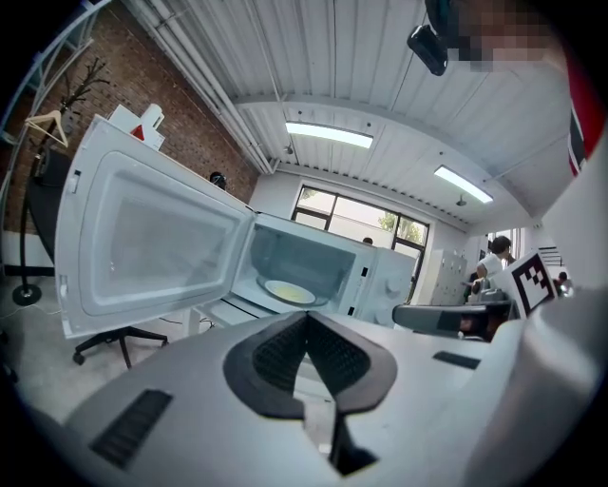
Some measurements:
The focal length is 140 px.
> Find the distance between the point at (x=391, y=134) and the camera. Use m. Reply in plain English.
About 1.54 m.
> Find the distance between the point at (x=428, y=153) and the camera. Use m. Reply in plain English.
About 1.53 m.
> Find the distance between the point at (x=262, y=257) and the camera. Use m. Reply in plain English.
About 0.51 m.
